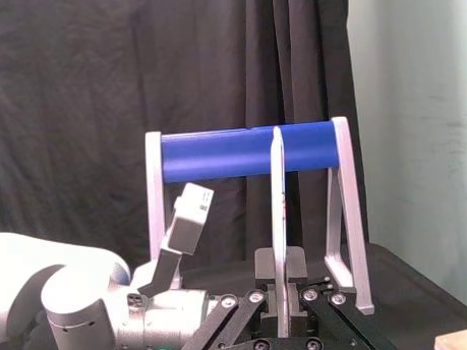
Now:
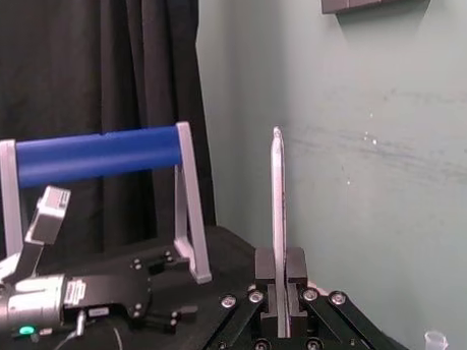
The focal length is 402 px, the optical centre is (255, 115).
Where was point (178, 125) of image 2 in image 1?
[334, 120]
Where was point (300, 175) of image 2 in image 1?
out of view
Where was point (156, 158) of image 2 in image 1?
[307, 158]
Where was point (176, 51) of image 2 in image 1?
[326, 41]
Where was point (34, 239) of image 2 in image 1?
[170, 247]
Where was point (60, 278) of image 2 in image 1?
[201, 294]
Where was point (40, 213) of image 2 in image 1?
[177, 216]
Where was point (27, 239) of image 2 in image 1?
[164, 246]
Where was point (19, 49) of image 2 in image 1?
[172, 50]
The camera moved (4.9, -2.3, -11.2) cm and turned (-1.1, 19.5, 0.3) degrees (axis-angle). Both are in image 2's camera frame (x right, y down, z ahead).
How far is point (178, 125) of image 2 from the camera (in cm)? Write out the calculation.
In image 1: (334, 120)
Lens distortion: small
Without the rotation = (334, 120) rotated by (1.1, -19.5, -0.3) degrees = (196, 112)
Shift in x = 196 - 178 = 18 px
Pixels from centre = 196 - 255 = -59 px
Depth = (focal length × move right - pixels from centre × move ahead) / shift = (402 × 4.9 - (-59) × (-11.2)) / 18 = (1969.8 - 660.8) / 18 = 1309 / 18 = 72.7 cm
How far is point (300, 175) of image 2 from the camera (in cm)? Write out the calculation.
In image 1: out of view, so can't triangulate
Estimated depth ≈ 112.1 cm
